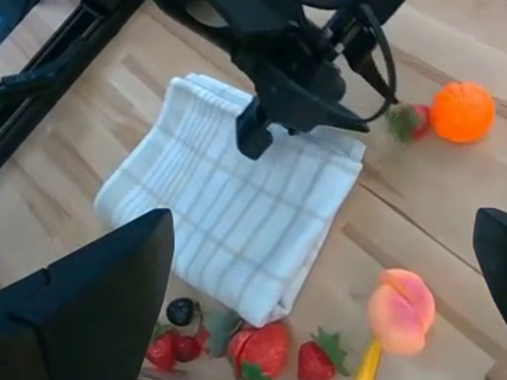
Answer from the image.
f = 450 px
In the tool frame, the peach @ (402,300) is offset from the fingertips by 0.068m to the right, 0.163m down and 0.175m forward.
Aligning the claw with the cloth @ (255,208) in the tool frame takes 0.046m to the left and 0.138m down.
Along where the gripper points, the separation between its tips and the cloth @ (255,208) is 0.270m.
